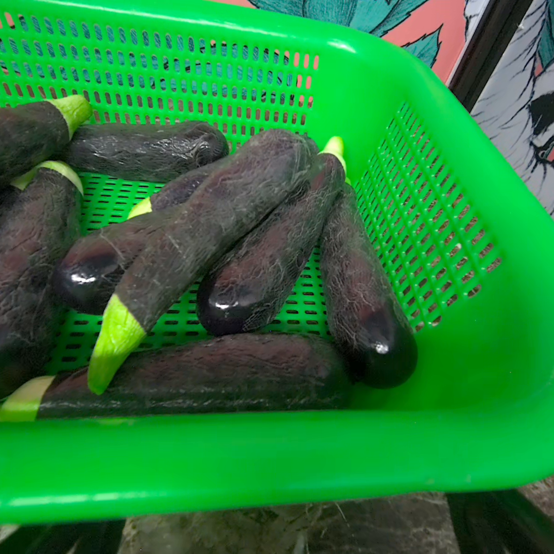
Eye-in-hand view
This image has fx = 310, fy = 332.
Compared with the green basket at x=95, y=56, the dark eggplant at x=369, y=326 sits to the right in the photo.
With the green basket at x=95, y=56 as reference, camera depth of the dark eggplant: closer.
For the green basket at x=95, y=56 versus the dark eggplant in the camera frame, the vertical direction is up.
